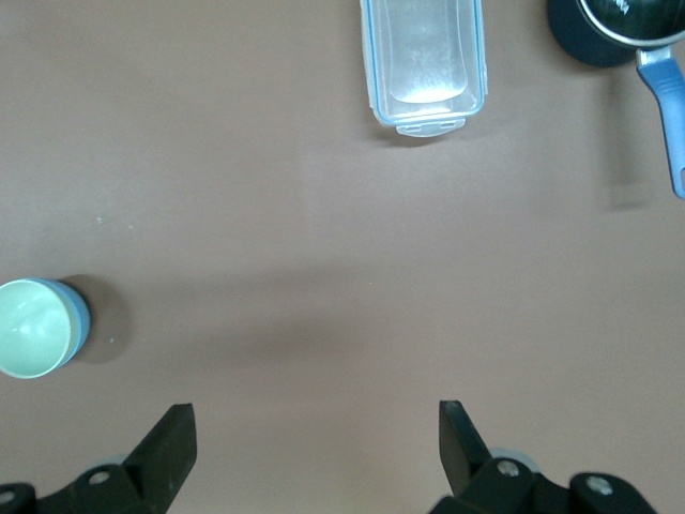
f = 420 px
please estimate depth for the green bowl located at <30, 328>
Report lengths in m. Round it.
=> 0.60 m.
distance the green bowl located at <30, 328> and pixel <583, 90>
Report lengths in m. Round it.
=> 0.85 m.
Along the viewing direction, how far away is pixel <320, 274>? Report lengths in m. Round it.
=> 0.60 m.
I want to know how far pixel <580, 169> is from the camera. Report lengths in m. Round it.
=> 0.56 m.
